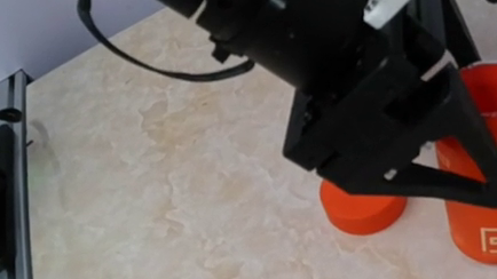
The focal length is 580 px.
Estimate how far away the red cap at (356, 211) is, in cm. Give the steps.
Actual size ≈ 4.6 cm
Edges: (322, 204), (397, 220)
Apparent size = √((397 - 322)² + (220 - 204)²) = 77 px
Distance = focal length · actual size / apparent size = 580 · 4.6 / 77 = 34.6 cm
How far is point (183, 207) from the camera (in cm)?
40.7
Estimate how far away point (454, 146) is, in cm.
24.7
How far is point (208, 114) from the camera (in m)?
0.466
